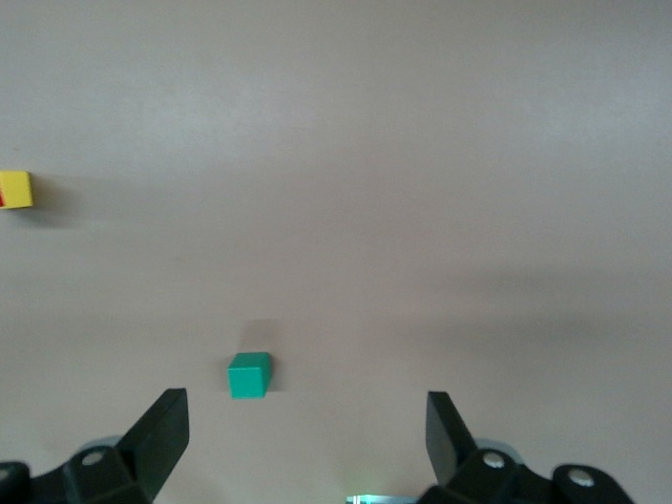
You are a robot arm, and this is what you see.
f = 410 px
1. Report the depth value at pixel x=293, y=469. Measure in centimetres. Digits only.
66.6
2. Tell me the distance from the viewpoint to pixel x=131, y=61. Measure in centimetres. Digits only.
54.5
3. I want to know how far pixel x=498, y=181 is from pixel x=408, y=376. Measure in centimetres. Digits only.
31.6
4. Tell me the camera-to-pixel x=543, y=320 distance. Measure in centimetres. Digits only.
59.6
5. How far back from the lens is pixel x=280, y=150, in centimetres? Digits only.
56.1
